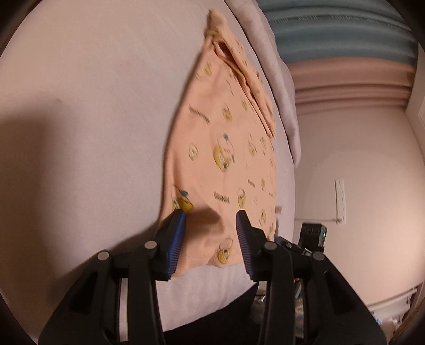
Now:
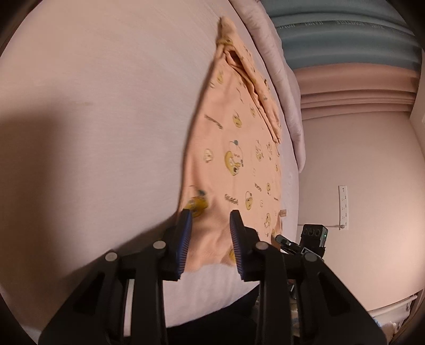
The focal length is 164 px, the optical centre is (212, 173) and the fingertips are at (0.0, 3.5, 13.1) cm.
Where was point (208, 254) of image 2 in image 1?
[196, 256]
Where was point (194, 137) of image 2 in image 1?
[176, 132]
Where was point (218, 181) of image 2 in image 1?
[206, 179]
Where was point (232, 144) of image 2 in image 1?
[221, 139]
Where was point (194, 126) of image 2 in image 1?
[177, 120]
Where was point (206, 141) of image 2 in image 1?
[191, 136]
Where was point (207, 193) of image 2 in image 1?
[192, 193]
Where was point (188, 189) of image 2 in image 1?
[170, 189]
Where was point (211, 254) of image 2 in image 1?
[199, 255]
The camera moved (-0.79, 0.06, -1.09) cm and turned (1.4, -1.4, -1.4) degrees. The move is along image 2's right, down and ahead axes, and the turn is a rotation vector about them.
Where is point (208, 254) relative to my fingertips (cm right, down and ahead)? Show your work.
Match in image 1: (196, 256)
Lens distortion: too large to triangulate
Depth by eye ≈ 12.9 cm
Right of the camera ≈ -0.4 cm
Down from the camera ≈ 6.9 cm
From the fingertips = (right, down, depth) - fingertips = (-0.4, 6.9, 12.9) - (0.0, 3.5, 13.1) = (-0.4, 3.4, -0.2) cm
Would closing now pinch that exact spot? no
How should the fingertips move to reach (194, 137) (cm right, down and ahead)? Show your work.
Match in image 1: (176, 132)
Lens distortion: small
Corrected for the turn = (176, 132) rotated by (-1.4, 1.4, 1.4) degrees = (181, 136)
Disparity in x = 181 - 194 = -13 px
Pixels from centre = 181 - 212 = -31 px
Depth = (focal length · move right - pixels from centre · move ahead) / disparity = (164 · (-0.79) - (-31) · (-1.09)) / (-13) = (-129.56 - 33.79) / (-13) = -163.35 / (-13) = 12.6 cm
Right of the camera = (x - centre x) · depth / focal length = (194 - 212) · 12.6 / 164 = -1.4 cm
Down from the camera = (y - centre y) · depth / focal length = (137 - 173) · 12.6 / 164 = -2.8 cm
From the fingertips = (right, down, depth) - fingertips = (-1.4, -2.8, 12.6) - (0.0, 3.5, 13.1) = (-1.4, -6.3, -0.5) cm
Would closing now pinch that exact spot? no
